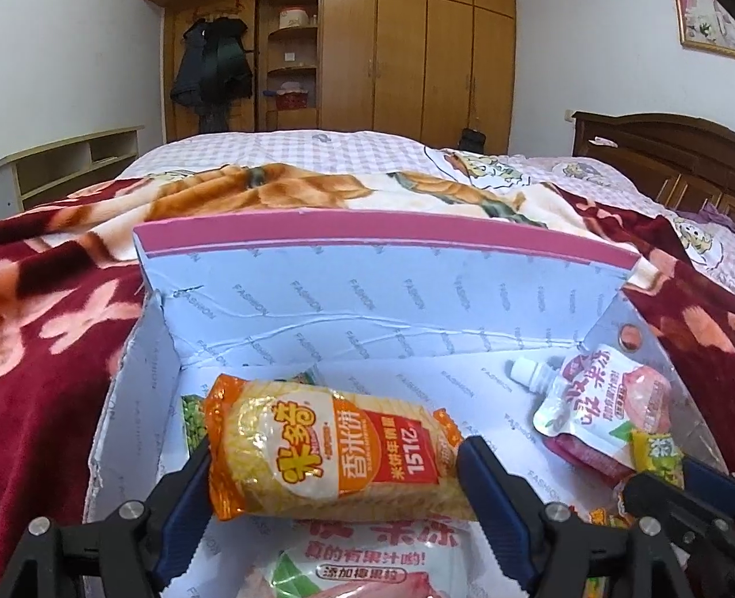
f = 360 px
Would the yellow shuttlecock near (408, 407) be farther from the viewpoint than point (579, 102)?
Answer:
This image doesn't seem to have a yellow shuttlecock in it.
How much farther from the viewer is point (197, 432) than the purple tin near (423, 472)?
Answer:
I can't spot any purple tin.
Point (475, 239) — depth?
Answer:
Looking through the camera, point (475, 239) is about 15.9 cm away.
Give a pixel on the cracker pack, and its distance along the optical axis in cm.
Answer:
(334, 458), 9.1 cm
